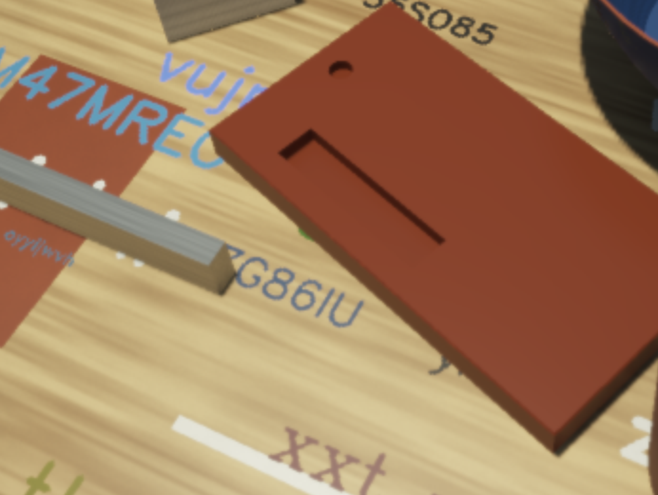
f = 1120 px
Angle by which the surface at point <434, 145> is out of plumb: 90°
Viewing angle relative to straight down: 34°
